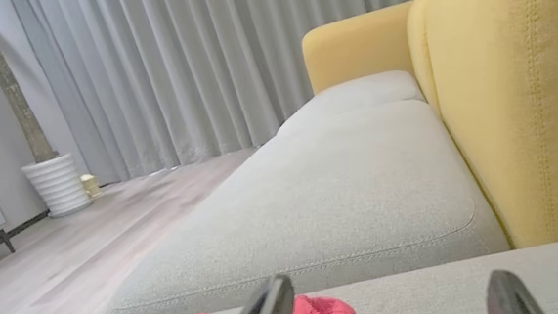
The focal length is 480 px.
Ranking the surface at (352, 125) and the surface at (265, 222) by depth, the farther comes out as the surface at (352, 125).
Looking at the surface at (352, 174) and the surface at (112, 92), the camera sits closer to the surface at (352, 174).
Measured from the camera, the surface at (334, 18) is 3.7 metres away.
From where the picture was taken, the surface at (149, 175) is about 4.2 metres away.
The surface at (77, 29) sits 4.1 metres from the camera.
